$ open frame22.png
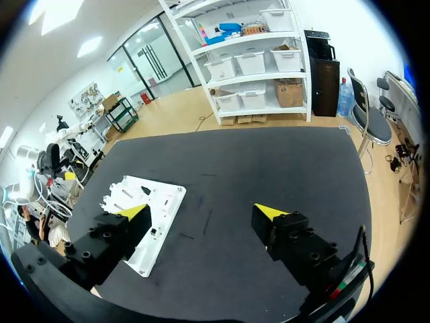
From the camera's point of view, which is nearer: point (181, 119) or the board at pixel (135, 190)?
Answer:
The board at pixel (135, 190)
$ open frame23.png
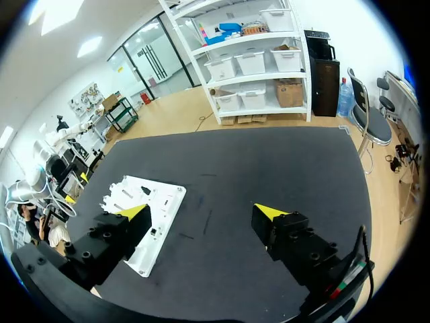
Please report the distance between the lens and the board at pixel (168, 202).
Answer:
1.0 feet
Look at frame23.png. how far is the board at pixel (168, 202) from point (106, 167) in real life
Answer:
1.9 feet
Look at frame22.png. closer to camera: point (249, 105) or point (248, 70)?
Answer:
Point (248, 70)
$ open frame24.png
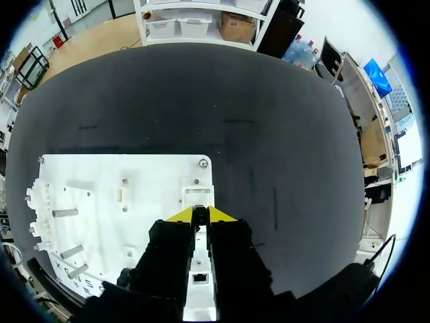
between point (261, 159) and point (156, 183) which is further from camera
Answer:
Point (261, 159)
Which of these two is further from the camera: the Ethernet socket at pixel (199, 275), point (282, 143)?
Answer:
Point (282, 143)
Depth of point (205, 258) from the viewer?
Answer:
0.4 feet
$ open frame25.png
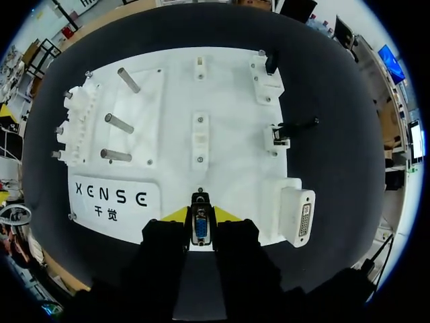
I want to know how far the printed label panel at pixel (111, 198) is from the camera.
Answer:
0.4 feet
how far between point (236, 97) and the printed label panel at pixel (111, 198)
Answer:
0.6 feet
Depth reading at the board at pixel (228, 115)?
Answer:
0.5 feet
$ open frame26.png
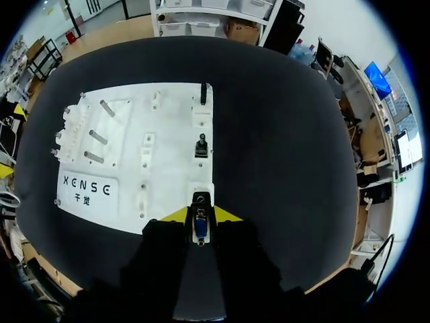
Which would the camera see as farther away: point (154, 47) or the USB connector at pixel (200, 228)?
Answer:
Point (154, 47)
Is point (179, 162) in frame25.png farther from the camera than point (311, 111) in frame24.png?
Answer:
No
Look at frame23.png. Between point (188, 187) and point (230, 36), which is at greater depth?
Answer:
Point (230, 36)
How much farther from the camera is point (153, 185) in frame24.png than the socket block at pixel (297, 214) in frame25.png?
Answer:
0.2 feet
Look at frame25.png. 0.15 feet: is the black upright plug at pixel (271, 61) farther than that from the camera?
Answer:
Yes
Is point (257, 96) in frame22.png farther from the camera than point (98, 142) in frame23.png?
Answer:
No
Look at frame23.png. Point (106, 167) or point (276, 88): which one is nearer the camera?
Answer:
Point (106, 167)
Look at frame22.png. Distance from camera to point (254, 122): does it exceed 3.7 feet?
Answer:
Yes
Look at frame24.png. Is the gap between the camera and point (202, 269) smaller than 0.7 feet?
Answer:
Yes
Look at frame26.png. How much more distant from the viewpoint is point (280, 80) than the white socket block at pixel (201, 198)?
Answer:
0.5 feet
